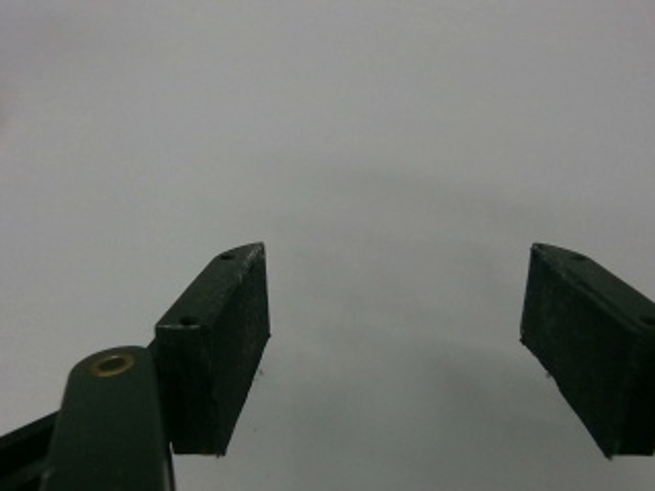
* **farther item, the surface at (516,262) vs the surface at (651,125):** The surface at (651,125)
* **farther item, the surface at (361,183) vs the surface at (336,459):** The surface at (361,183)
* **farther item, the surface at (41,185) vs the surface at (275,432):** The surface at (41,185)
